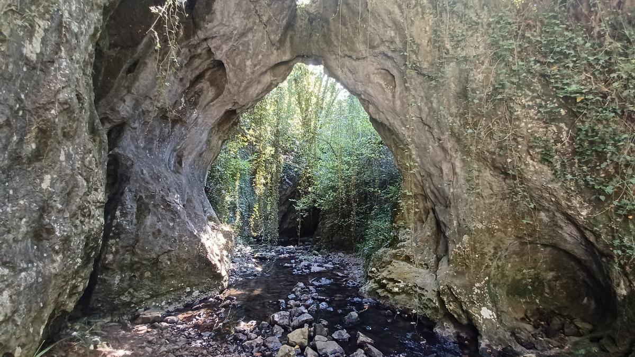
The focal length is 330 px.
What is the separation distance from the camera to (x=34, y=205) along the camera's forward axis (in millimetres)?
3166

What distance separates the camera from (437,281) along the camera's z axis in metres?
5.32

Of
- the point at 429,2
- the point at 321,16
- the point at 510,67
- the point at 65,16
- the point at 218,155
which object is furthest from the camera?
the point at 218,155

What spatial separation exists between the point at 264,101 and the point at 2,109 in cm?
836

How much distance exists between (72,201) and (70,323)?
1789 mm

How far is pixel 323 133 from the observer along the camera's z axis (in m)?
13.5

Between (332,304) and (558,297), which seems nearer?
(558,297)

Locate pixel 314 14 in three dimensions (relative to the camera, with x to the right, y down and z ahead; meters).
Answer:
(-0.07, -3.49, 6.98)

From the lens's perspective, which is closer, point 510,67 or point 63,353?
point 63,353

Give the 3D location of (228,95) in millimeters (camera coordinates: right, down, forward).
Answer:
(-2060, -1920, 7605)

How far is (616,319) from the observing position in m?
3.93

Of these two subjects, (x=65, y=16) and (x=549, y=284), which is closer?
(x=65, y=16)

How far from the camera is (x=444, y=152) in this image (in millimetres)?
5555

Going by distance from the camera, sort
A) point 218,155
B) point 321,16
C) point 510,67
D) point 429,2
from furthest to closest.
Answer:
point 218,155 > point 321,16 > point 429,2 > point 510,67

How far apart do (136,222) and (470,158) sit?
550cm

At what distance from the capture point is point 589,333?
4262 millimetres

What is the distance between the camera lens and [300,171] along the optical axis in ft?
47.9

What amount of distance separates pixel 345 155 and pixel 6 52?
9299mm

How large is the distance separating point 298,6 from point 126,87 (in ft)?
12.4

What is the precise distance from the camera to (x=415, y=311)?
5.46 metres

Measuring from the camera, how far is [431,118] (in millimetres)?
5691

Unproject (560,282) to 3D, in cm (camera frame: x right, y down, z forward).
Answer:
(345, 147, 468)

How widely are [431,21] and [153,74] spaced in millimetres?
5026
